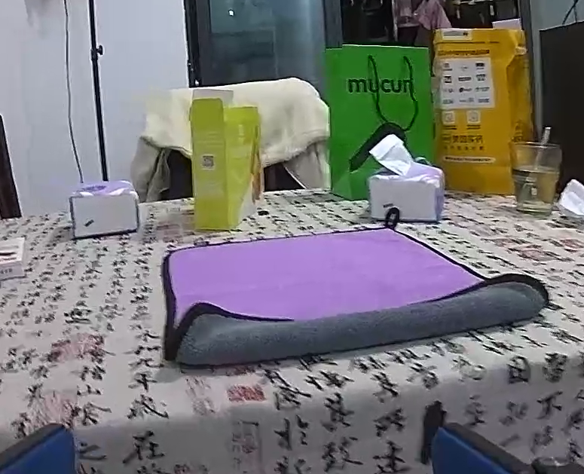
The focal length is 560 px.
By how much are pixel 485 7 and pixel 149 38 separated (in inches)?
85.56

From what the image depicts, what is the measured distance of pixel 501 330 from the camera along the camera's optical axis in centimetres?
39.9

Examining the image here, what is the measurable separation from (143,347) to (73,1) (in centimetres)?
191.5

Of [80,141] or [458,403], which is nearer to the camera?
[458,403]

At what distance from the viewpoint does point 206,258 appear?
0.606 meters

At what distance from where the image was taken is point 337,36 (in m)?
2.413

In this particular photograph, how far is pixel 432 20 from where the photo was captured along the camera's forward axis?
306.3cm

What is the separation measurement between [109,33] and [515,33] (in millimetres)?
1667

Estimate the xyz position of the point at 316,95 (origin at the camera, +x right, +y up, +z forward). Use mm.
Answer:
(80, 455, 1770)

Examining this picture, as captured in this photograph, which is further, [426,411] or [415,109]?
[415,109]

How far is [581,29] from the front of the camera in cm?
85.0

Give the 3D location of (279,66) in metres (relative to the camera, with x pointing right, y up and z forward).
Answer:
(-0.050, 0.762, 2.440)

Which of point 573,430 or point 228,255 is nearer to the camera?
point 573,430

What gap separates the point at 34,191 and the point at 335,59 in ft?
4.140

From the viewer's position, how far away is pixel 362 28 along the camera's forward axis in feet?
10.606

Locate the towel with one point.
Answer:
(334, 293)

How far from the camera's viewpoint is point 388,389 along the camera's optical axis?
0.329 m

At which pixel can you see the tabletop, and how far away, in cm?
[32, 346], 40.1 cm

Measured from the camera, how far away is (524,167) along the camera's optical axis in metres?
0.808
